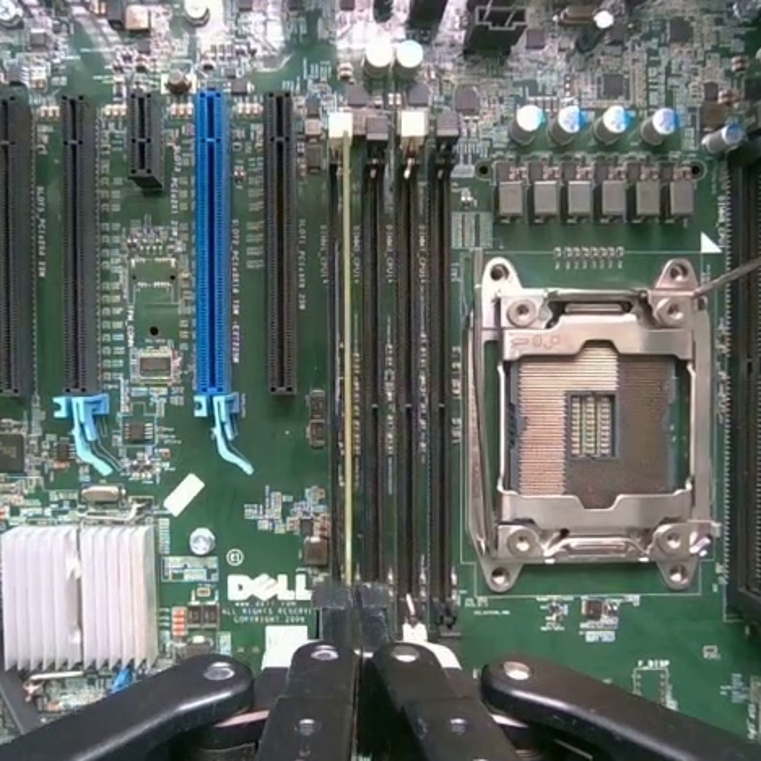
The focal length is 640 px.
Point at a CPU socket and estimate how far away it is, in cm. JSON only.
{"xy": [600, 395], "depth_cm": 19.6}
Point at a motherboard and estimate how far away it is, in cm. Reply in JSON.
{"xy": [524, 369], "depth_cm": 19.5}
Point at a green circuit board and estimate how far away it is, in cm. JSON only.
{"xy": [610, 621], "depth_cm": 20.0}
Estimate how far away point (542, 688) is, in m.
0.096
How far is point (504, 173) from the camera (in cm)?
19.7
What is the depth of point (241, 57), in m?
0.197
